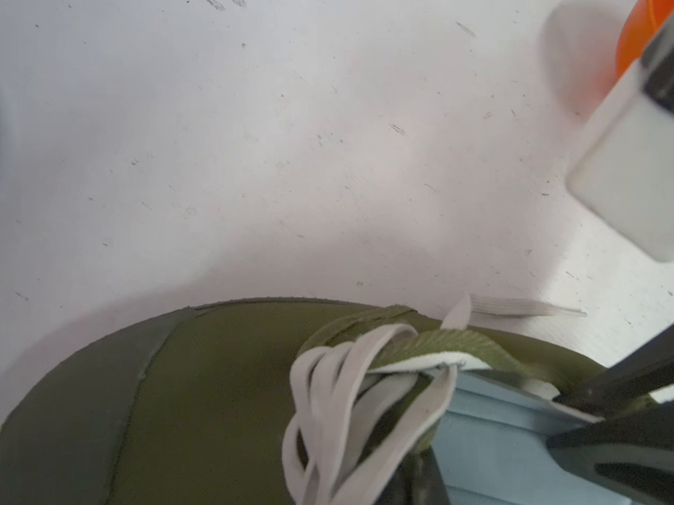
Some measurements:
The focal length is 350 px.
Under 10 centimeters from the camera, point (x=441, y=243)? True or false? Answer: False
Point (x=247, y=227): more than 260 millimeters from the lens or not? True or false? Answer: False
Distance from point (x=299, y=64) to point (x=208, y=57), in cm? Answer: 5.4 centimeters
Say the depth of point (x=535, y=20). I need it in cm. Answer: 26.6 centimeters
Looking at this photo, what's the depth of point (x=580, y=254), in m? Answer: 0.219 meters
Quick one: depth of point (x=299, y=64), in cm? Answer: 22.8 centimeters
